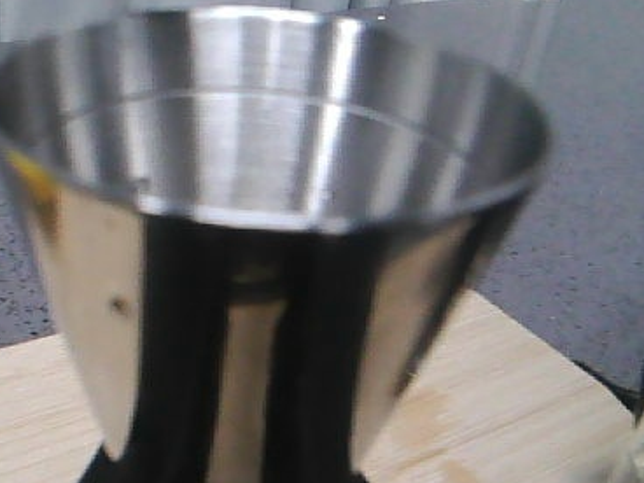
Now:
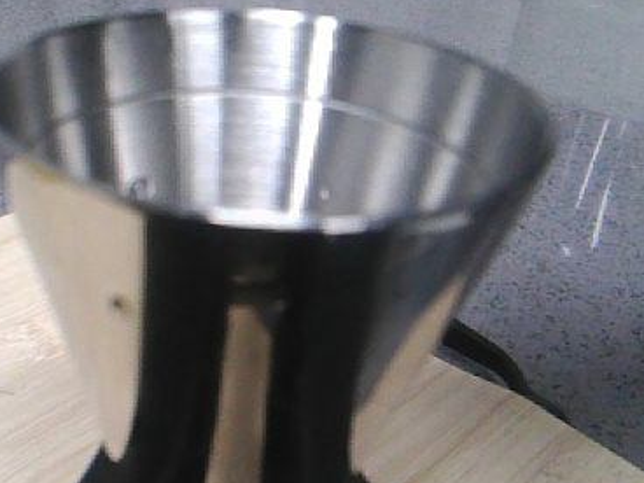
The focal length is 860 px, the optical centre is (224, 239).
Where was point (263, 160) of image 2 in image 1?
moved
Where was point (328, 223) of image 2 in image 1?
moved
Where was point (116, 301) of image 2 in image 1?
moved
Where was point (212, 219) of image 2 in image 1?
moved
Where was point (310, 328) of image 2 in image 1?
on the gripper
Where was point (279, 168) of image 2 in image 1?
moved
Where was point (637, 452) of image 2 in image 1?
out of view
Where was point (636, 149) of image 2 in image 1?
out of view
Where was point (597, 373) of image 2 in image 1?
out of view
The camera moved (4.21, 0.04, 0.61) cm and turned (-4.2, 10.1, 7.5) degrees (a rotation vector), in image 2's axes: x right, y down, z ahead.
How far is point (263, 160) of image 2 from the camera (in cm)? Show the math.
In image 1: it moved, so can't triangulate
Depth by eye ≈ 10.1 cm
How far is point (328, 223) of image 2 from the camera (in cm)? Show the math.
In image 1: it moved, so can't triangulate
Depth by eye ≈ 5.9 cm
